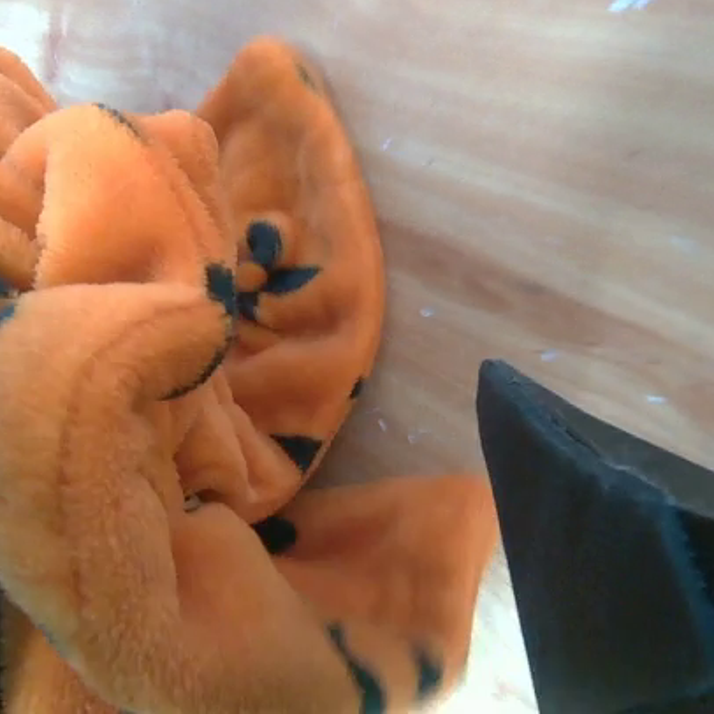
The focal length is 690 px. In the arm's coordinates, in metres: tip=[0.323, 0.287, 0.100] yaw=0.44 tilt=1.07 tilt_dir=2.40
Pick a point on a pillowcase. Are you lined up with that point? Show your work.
Pillowcase: pixel (94, 380)
Going straight down, the gripper lands at: (441, 367)
Gap right in the image ≈ 0.020 m (as if seen from straight overhead; perspective puts the point's pixel left of the landing spot)
Gap up in the image ≈ 0.003 m
Image right, in the arm's axes = (cos(yaw), sin(yaw)) = (cos(0.44), sin(0.44)) = (0.905, 0.426)
Image up, in the arm's axes = (-sin(yaw), cos(yaw)) = (-0.426, 0.905)
Move = gap right × image right + gap up × image up = 0.020 × (0.905, 0.426) + 0.003 × (-0.426, 0.905) = (0.017, 0.011) m
Target = tip + move = (0.323, 0.287) + (0.017, 0.011) = (0.340, 0.298) m
Length of the move = √(0.017² + 0.011²) = 0.02025 m
Lined up (within 0.02 m)? 0.02025 ≥ 0.02, so no
